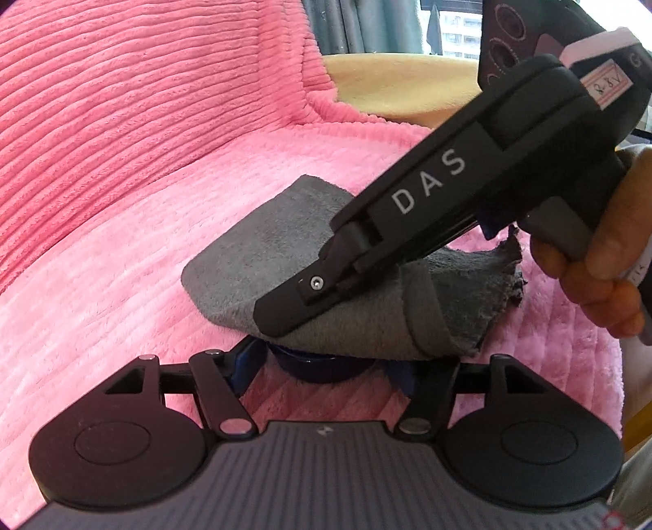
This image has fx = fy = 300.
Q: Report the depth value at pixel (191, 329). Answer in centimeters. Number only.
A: 16.5
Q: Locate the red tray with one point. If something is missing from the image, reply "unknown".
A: unknown
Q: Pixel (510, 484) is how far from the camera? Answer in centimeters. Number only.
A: 3.8
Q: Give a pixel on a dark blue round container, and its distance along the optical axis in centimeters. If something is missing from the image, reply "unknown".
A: (317, 368), 12.2 centimetres
